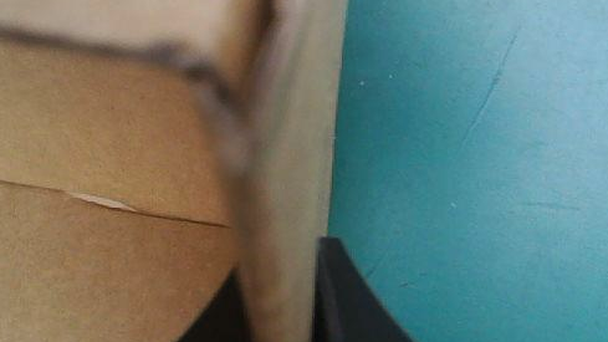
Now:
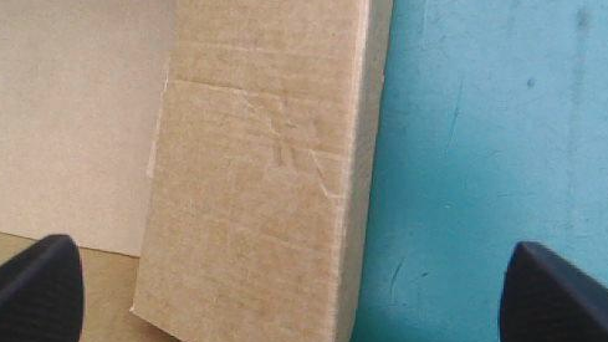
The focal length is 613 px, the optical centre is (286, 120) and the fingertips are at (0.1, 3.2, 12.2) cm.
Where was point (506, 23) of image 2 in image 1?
out of view
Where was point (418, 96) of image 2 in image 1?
[446, 44]
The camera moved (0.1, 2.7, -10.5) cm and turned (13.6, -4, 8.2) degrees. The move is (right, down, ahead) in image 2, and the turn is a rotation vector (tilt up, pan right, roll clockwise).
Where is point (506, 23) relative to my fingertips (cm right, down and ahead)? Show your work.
Match in image 1: out of view, so can't triangulate
Estimated depth ≈ 30.1 cm
Right of the camera = (x - centre x) · depth / focal length = (506 - 286) · 30.1 / 613 = 10.8 cm
Down from the camera = (y - centre y) · depth / focal length = (23 - 120) · 30.1 / 613 = -4.8 cm
Offset = (right, down, depth) - fingertips = (10.8, -4.8, 30.1) - (0.1, 3.2, 12.2) = (10.7, -8.0, 17.9) cm
Between the fingers? no
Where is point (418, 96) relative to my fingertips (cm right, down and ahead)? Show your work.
Match in image 1: (446, 44)
Lens distortion: small
Corrected for the turn = (446, 44) rotated by (-13.6, 4, -8.2) degrees = (489, 164)
Shift in x = 489 - 418 = 71 px
Pixels from centre = 489 - 286 = 203 px
Depth = (focal length · move right - pixels from centre · move ahead) / shift = (613 · 0.1 - 203 · (-10.5)) / 71 = (61.3 - (-2131.5)) / 71 = 2192.8 / 71 = 30.9 cm
Right of the camera = (x - centre x) · depth / focal length = (418 - 286) · 30.9 / 613 = 6.7 cm
Down from the camera = (y - centre y) · depth / focal length = (96 - 120) · 30.9 / 613 = -1.2 cm
Offset = (right, down, depth) - fingertips = (6.7, -1.2, 30.9) - (0.1, 3.2, 12.2) = (6.6, -4.4, 18.7) cm
Between the fingers? no
